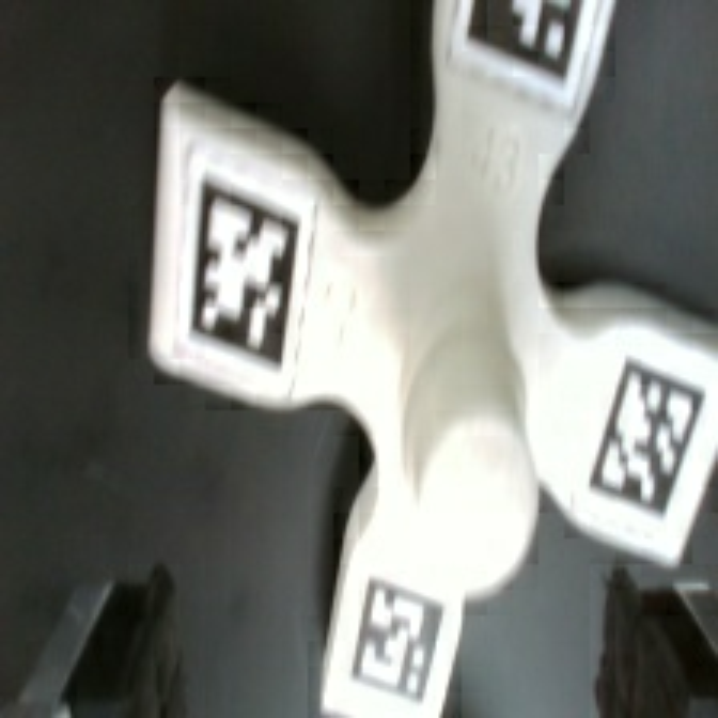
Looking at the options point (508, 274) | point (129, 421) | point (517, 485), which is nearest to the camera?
point (517, 485)

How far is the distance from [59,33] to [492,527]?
102 mm

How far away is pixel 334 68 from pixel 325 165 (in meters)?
0.012

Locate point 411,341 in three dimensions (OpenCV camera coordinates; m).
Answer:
(0.010, -0.001, 0.103)

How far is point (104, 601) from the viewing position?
75mm

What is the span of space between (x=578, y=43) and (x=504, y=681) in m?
0.101

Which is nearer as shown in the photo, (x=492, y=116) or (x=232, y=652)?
(x=492, y=116)

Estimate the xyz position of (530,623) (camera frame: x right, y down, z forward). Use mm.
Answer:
(47, 43, 143)

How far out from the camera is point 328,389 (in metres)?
0.111

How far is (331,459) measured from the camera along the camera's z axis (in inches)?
5.09

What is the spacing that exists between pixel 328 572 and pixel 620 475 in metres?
0.074

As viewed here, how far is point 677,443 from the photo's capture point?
11.5 centimetres

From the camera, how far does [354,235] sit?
0.339 ft

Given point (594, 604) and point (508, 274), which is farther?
point (594, 604)

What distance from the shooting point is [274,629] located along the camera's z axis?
143 millimetres

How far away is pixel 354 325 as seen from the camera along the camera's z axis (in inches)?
4.23

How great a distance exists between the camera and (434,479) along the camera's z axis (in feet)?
0.273

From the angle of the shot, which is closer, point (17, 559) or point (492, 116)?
point (492, 116)

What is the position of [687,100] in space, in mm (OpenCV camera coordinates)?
(69, -30, 109)

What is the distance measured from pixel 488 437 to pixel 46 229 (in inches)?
3.95

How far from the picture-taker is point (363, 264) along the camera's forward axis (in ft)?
0.343

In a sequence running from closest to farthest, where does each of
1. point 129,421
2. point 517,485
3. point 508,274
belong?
point 517,485
point 508,274
point 129,421
